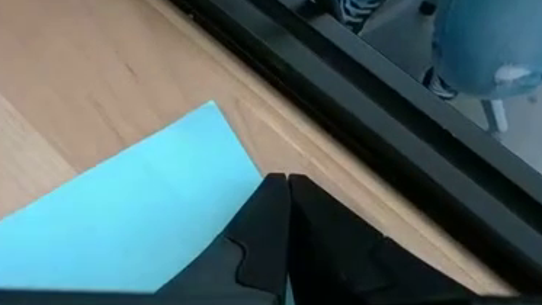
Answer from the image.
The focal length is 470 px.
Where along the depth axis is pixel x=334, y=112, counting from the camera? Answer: Roughly 10.8 cm.
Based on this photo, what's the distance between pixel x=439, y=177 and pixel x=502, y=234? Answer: I'd say 1.7 cm.
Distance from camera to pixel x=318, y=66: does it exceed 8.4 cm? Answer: yep
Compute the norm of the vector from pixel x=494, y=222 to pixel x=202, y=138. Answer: Close to 6.6 cm.
